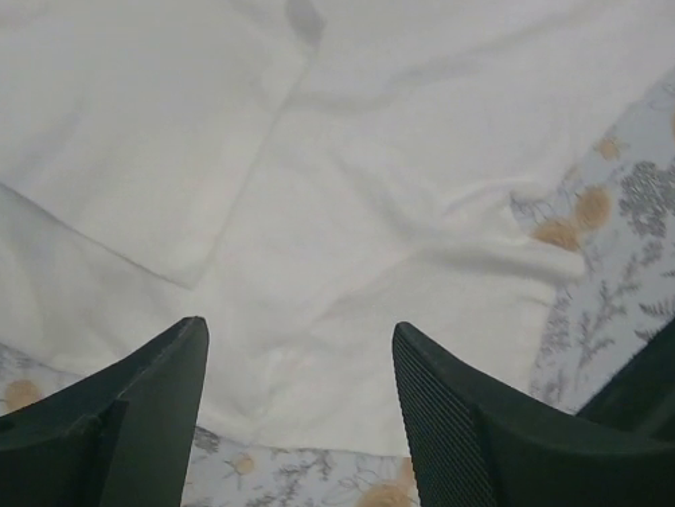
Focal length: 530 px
### Is the claw currently positioned left of the white fabric at pixel (x=447, y=102)?
Yes

### in the photo, which way should the gripper shift sideways to get out of the way of the floral cloth at pixel (x=650, y=203)?
Left

### With the floral cloth at pixel (x=650, y=203) as the fixed target, is the white fabric at pixel (x=447, y=102) moved down or up in the image?
Down

### Assess: does a 30 centimetres forward motion of the gripper leave the fingertips short of the white fabric at pixel (x=447, y=102)?
No

